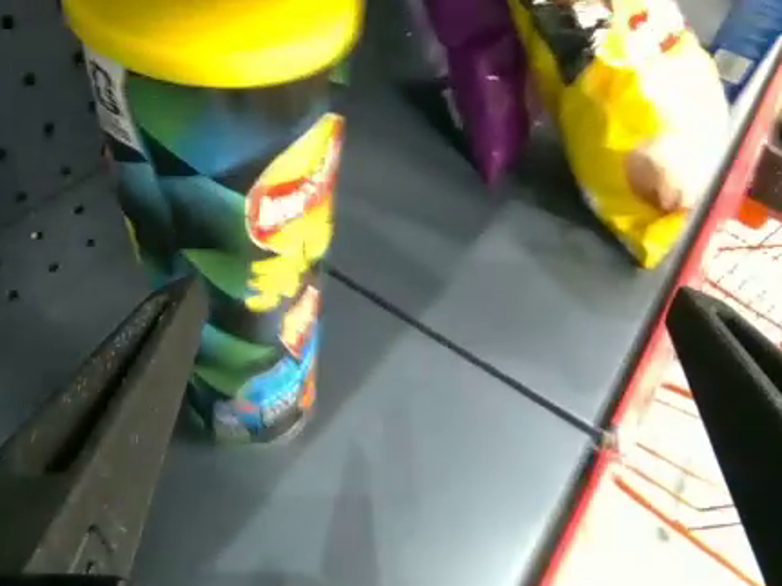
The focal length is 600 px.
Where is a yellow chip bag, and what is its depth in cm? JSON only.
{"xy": [621, 64], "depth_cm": 35.5}
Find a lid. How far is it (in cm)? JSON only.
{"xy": [222, 44], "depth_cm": 12.0}
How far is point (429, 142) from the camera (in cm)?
43.5
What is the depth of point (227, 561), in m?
0.248
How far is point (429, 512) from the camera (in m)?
0.277
